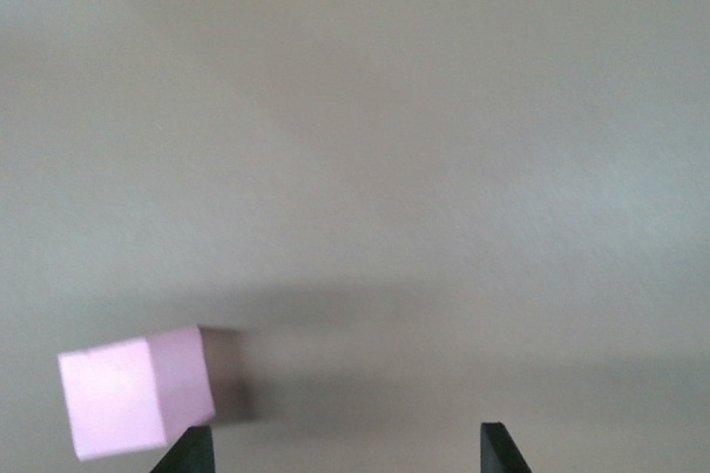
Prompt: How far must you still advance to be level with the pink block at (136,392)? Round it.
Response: 10 cm.

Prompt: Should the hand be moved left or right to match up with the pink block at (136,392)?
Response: Left.

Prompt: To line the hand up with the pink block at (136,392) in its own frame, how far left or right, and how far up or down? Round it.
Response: 13 cm left, 3 cm down.

